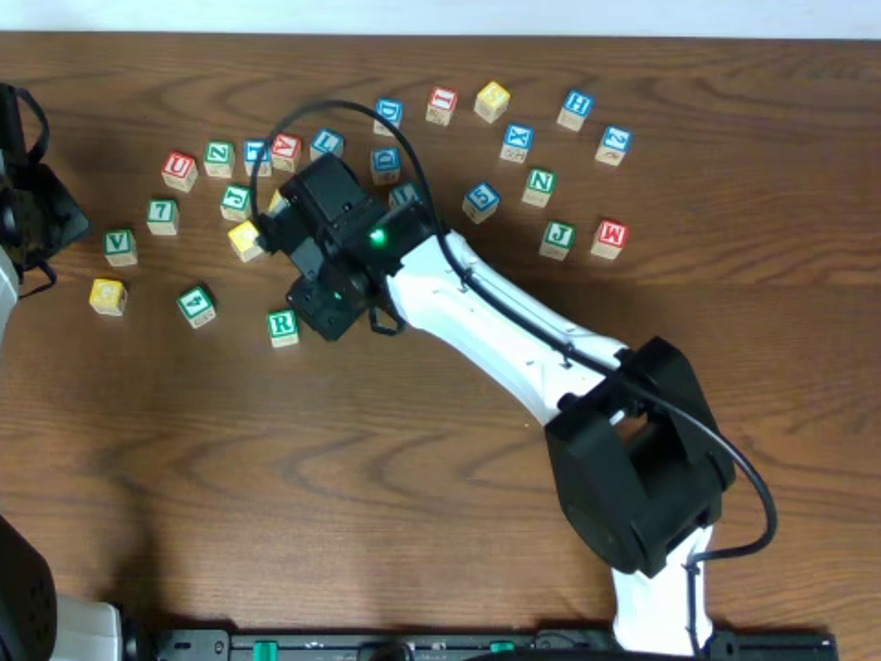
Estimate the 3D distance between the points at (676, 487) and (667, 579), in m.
0.085
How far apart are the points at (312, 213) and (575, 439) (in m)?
0.318
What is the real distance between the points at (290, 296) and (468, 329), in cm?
26.4
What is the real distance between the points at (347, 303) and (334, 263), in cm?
4.0
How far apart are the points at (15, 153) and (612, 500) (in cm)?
47.2
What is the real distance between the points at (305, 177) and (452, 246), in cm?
14.6
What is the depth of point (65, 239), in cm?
71.5
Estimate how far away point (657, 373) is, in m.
0.482
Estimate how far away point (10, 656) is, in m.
0.438
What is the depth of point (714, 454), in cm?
50.7
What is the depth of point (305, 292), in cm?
78.8
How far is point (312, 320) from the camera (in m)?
0.786
